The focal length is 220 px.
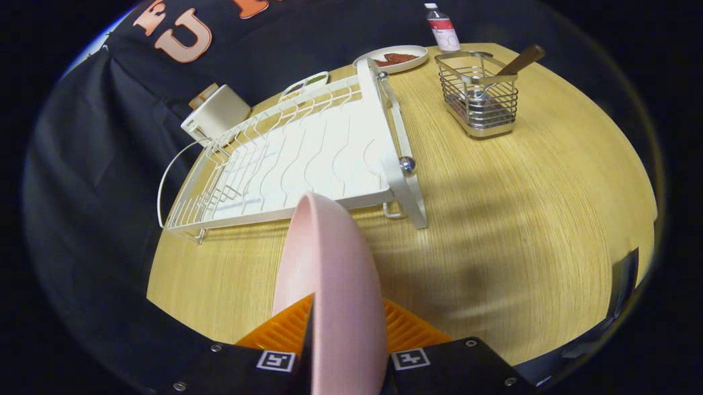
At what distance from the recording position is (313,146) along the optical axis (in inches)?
12.93

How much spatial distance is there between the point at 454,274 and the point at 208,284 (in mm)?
355

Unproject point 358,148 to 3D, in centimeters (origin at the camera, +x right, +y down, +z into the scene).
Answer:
(1.0, -7.6, 28.9)

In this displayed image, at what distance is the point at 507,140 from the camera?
21.2 centimetres

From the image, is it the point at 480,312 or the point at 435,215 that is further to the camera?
the point at 435,215

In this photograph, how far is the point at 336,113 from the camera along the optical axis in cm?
35.5

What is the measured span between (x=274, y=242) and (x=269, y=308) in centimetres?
9.7

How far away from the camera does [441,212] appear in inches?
8.15

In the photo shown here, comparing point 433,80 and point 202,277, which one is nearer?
point 202,277

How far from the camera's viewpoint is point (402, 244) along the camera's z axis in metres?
0.206

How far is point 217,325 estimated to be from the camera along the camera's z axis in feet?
0.751

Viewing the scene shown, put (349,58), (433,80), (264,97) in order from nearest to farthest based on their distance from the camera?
(433,80), (349,58), (264,97)

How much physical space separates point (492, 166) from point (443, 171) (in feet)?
0.196

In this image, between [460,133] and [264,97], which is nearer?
[460,133]

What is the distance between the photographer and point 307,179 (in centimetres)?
29.7

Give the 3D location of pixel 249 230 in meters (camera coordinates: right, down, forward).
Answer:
(-0.150, 0.055, 0.297)

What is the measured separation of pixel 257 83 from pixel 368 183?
0.715 meters

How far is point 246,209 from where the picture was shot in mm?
321

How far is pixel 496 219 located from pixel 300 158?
10.94 inches

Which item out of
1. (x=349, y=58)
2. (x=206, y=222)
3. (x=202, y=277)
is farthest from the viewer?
(x=349, y=58)

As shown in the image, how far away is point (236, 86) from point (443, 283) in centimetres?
91.3

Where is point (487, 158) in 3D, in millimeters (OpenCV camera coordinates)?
(156, -52, 215)

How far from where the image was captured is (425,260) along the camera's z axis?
7.42 inches
